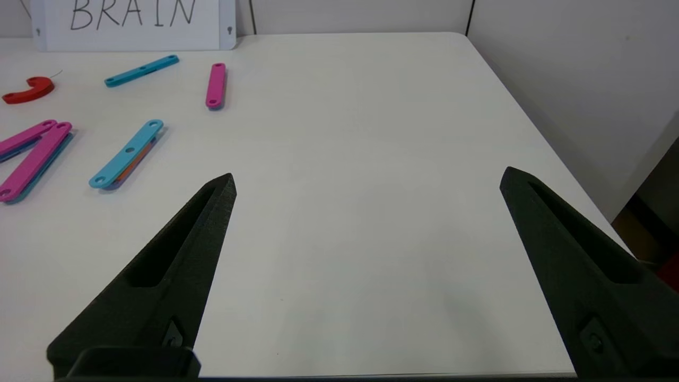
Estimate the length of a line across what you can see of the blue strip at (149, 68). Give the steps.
Physical span ≈ 11.9 cm
Edges: (105, 84), (178, 58)
Apparent span = √((178 − 105)² + (84 − 58)²) = 77 px
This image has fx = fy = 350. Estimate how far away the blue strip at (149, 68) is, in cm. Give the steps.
Depth = focal length × physical span ÷ apparent span = 350 × 11.9 ÷ 77 = 54.1 cm
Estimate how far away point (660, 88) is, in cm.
34.9
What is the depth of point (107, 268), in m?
0.272
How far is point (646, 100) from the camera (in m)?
0.364
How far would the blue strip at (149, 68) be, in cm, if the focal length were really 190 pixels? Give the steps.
Depth = focal length × physical span ÷ apparent span = 190 × 11.9 ÷ 77 = 29.4 cm
